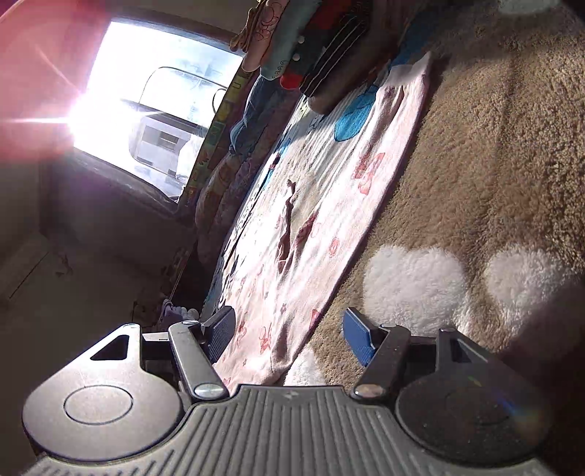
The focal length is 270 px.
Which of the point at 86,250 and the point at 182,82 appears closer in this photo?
the point at 182,82

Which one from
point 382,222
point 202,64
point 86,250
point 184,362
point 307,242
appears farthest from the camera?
point 86,250

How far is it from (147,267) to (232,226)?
4.727 feet

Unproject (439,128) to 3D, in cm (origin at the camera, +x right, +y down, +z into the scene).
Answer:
(8.0, -6.3, 11.9)

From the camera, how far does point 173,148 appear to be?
73.04 inches

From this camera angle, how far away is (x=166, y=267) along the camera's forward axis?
2345 mm

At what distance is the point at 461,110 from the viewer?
10.3 cm

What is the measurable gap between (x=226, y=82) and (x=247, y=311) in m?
1.78

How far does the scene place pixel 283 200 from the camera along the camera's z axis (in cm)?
44.4

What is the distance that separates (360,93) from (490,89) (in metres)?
0.22

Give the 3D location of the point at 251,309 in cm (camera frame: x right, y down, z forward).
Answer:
(-4.9, 8.0, 34.5)

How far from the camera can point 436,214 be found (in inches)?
4.20

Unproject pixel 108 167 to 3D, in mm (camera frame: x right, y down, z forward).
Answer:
(-1465, -639, 1779)

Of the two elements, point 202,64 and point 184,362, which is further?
point 202,64

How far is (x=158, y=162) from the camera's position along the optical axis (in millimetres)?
1889

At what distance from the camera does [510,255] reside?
6.7cm

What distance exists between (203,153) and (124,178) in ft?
2.29

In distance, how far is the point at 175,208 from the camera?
1.91 meters

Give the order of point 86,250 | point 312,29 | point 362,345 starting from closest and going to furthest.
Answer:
point 362,345 < point 312,29 < point 86,250

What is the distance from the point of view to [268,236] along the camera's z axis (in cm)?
42.9

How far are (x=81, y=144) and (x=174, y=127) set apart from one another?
0.94m

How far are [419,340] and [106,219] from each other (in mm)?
2575

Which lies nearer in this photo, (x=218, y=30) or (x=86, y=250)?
(x=218, y=30)
